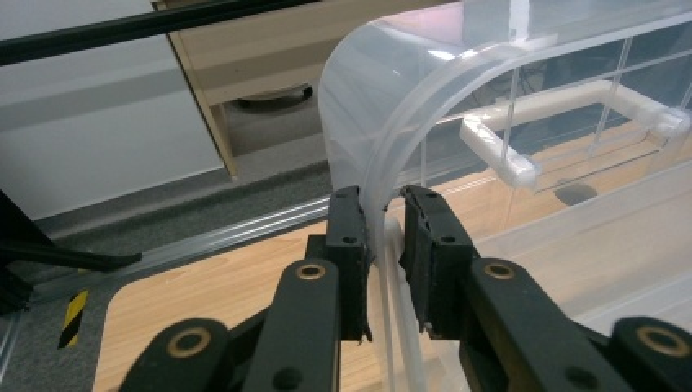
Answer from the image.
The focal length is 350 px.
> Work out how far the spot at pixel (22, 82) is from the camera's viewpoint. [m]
Approximately 1.008 meters.
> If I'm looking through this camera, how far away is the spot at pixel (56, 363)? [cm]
Approximately 95.3 centimeters.
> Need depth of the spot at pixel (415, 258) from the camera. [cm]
Approximately 8.9 centimeters.
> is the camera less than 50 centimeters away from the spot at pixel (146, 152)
No.
